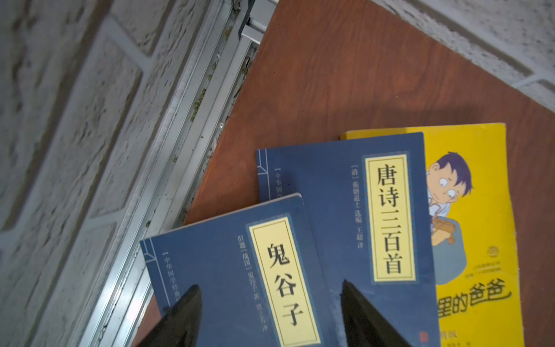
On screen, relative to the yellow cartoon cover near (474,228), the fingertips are lower.
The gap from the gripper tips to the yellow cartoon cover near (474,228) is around 7.3 inches.
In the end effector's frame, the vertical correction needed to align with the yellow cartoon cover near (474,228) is 0.9 inches down.
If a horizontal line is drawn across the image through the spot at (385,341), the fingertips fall above it.
